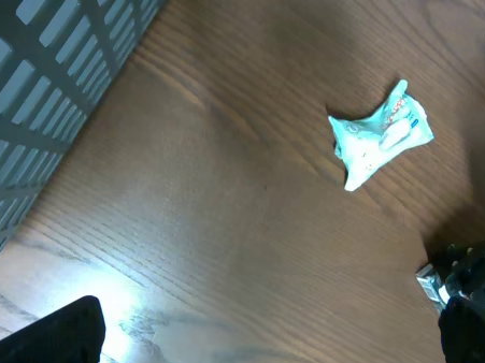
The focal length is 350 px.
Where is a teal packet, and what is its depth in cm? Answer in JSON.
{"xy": [375, 138], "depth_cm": 35.2}
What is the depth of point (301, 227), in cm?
37.3
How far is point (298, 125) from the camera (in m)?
0.372
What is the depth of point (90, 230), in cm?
32.4
